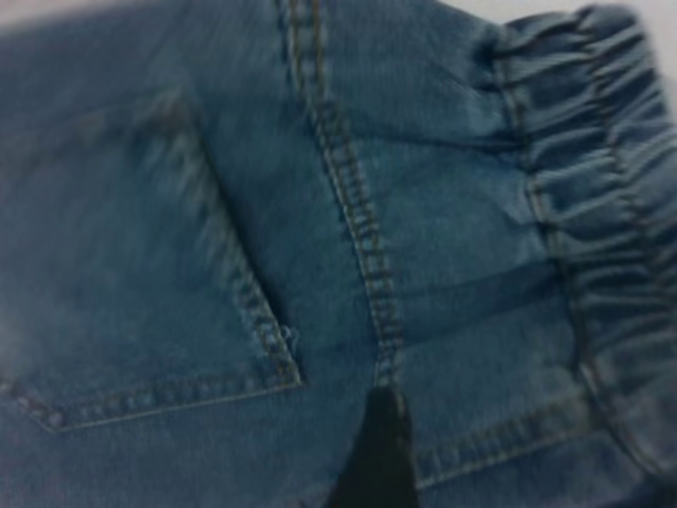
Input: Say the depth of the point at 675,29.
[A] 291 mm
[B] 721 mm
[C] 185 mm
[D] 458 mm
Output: [A] 291 mm
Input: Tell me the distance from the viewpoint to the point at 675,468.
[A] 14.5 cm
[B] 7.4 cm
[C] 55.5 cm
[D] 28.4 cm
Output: [D] 28.4 cm
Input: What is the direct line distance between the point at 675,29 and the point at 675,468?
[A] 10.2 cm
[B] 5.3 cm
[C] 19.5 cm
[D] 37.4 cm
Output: [C] 19.5 cm
